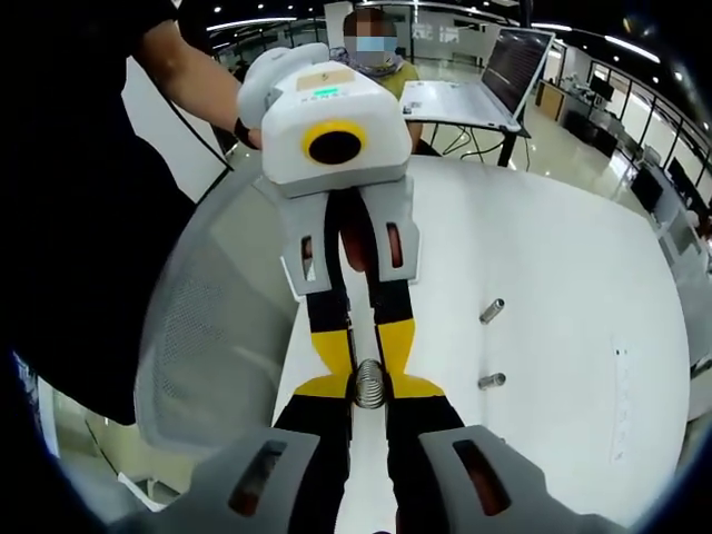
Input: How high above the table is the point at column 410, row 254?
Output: 19.5 centimetres
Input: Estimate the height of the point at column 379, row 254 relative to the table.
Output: 19.6 centimetres
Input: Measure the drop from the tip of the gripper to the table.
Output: 16.3 centimetres
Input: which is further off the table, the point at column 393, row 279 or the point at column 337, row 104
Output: The point at column 337, row 104
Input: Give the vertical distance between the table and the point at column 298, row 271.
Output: 19.6 centimetres
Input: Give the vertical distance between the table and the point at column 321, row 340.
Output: 17.9 centimetres
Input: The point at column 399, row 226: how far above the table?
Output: 20.3 centimetres
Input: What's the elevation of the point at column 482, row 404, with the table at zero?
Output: 0.0 centimetres
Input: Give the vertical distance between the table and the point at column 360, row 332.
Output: 0.0 centimetres
